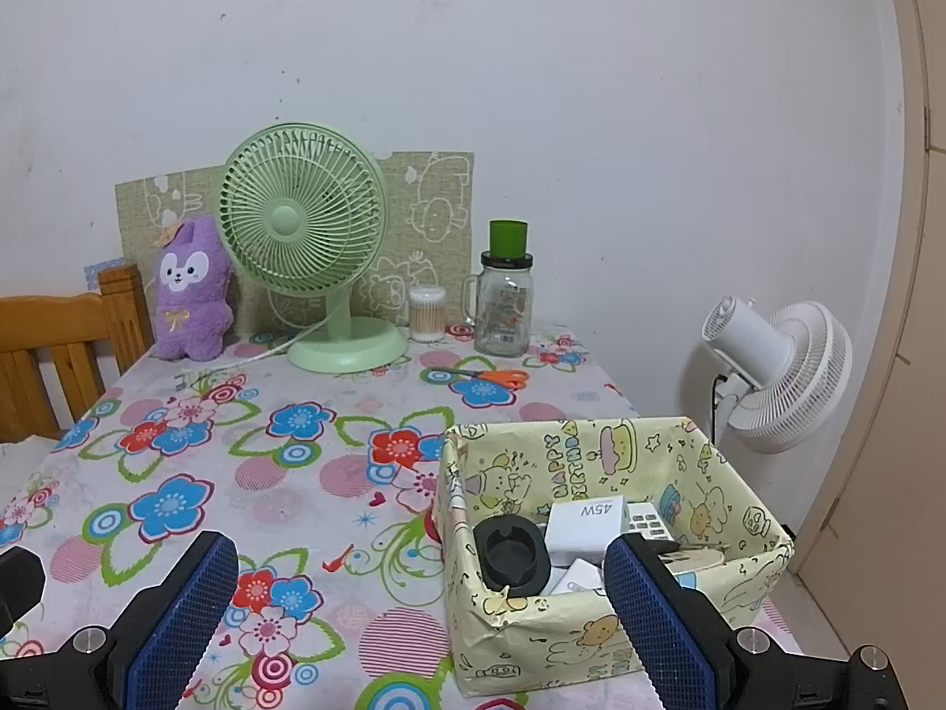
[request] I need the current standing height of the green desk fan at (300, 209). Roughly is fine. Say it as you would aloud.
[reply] twelve inches
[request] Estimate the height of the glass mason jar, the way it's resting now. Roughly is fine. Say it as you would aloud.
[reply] five inches
